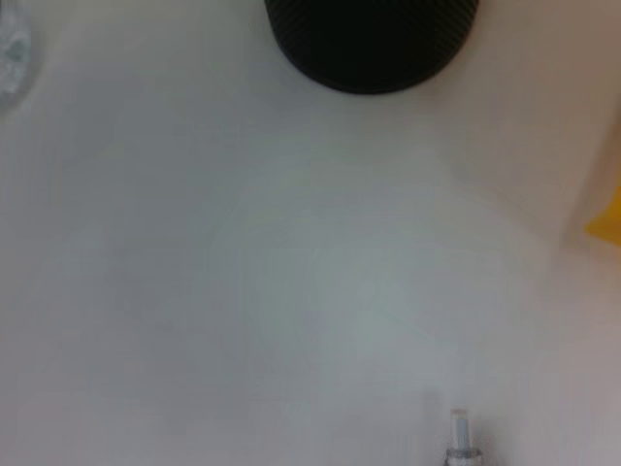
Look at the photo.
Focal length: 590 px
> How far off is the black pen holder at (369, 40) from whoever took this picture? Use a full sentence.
The depth of the black pen holder at (369, 40) is 19.6 centimeters.
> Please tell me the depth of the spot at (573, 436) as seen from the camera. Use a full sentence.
Relative to the camera, the spot at (573, 436) sits at a depth of 18.7 centimeters.
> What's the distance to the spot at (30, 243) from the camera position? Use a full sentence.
The spot at (30, 243) appears at a camera distance of 22.1 centimeters.
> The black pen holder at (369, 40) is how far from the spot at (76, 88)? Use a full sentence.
The distance from the spot at (76, 88) to the black pen holder at (369, 40) is 11.9 centimeters.
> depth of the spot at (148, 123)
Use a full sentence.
The spot at (148, 123) has a depth from the camera of 22.8 centimeters.
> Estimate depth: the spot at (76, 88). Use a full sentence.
The depth at the spot at (76, 88) is 23.5 centimeters.
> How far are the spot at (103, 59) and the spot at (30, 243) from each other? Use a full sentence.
The estimated distance from the spot at (30, 243) to the spot at (103, 59) is 7.8 centimeters.
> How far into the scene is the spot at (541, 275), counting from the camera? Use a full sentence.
Looking through the camera, the spot at (541, 275) is about 20.1 centimeters away.
